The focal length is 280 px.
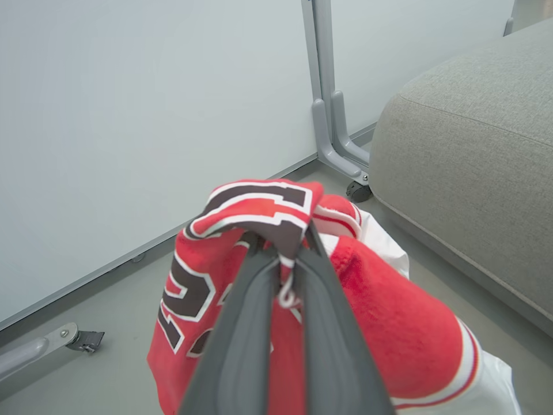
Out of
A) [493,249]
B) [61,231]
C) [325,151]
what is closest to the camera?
[493,249]

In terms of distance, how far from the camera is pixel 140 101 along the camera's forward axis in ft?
1.734

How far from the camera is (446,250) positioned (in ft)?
1.635

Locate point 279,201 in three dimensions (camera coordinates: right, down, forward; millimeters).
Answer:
(1, -2, 84)

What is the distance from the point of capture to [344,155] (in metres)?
0.839

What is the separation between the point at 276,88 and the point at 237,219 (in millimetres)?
653

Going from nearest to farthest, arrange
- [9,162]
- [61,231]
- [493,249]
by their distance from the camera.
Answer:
1. [493,249]
2. [9,162]
3. [61,231]

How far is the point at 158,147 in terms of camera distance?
0.589 metres

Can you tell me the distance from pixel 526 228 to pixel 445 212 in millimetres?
115

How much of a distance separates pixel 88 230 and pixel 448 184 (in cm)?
68.9

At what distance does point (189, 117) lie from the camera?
592 millimetres

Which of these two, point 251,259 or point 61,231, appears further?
point 61,231

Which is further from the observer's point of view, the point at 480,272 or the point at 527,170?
the point at 480,272

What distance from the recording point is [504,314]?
1.600 feet

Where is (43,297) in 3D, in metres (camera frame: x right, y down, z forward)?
(-0.515, 0.200, 0.614)

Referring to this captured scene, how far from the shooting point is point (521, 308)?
1.374ft

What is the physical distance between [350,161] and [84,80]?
0.648m

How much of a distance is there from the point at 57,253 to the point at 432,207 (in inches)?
28.96

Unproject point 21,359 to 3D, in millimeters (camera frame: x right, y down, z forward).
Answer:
(-476, 284, 510)

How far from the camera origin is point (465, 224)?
42.8cm

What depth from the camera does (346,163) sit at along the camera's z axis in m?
0.772

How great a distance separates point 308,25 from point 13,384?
1.005 m

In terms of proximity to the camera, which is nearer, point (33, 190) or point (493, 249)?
point (493, 249)
